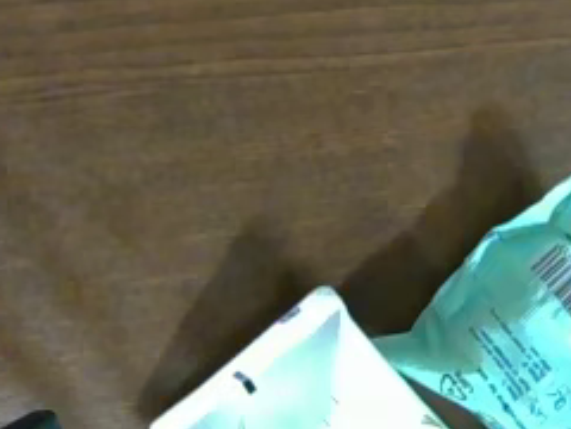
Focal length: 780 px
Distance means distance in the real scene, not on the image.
1. Next, the distance between the spot at (x=448, y=342) and the spot at (x=193, y=401).
around 7.6 cm
2. Next, the distance between the spot at (x=557, y=356) and the spot at (x=443, y=63).
around 9.2 cm
3. Next, the distance between the spot at (x=379, y=160) and the spot at (x=113, y=253).
around 8.3 cm
